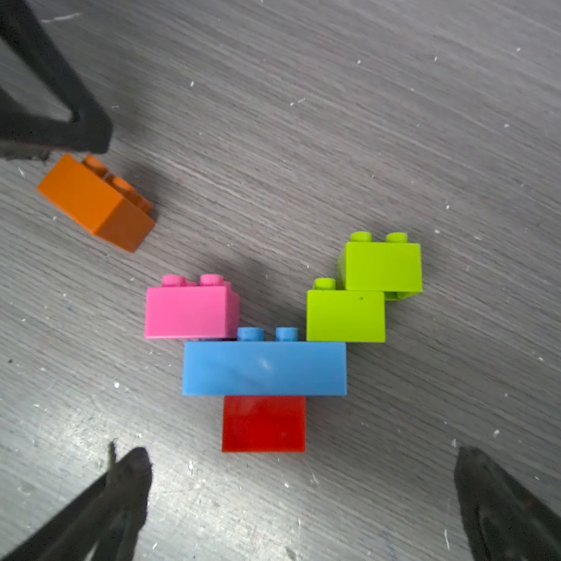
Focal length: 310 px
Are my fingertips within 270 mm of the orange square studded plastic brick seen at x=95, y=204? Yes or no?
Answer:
Yes.
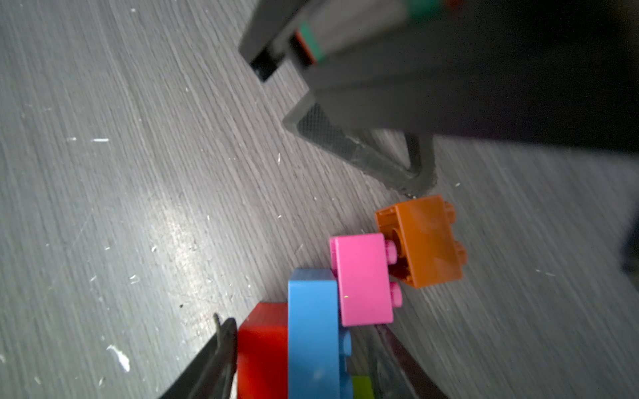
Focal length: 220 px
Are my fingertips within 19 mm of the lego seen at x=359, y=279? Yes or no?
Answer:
No.
